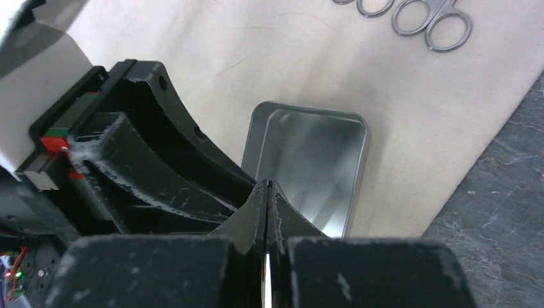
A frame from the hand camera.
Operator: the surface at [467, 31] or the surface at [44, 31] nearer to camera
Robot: The surface at [44, 31], I think.
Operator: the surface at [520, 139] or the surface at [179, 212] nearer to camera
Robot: The surface at [179, 212], I think.
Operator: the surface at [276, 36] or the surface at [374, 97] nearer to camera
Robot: The surface at [374, 97], I think.
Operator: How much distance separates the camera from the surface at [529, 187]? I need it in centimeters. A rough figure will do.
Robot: Roughly 17 cm.
